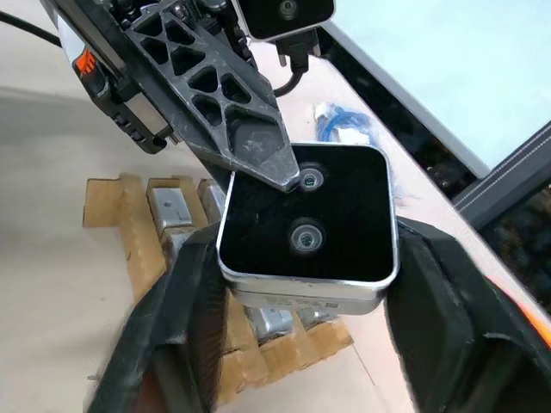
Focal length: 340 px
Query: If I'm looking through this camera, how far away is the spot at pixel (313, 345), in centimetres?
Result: Depth: 24.7 cm.
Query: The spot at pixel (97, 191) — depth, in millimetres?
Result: 242 mm or so.
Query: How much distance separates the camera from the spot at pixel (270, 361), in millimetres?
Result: Roughly 227 mm.
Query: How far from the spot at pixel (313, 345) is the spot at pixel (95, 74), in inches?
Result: Roughly 8.6 in.
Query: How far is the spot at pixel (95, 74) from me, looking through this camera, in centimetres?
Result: Estimated at 11.3 cm.
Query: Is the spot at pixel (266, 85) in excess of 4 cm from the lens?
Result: yes
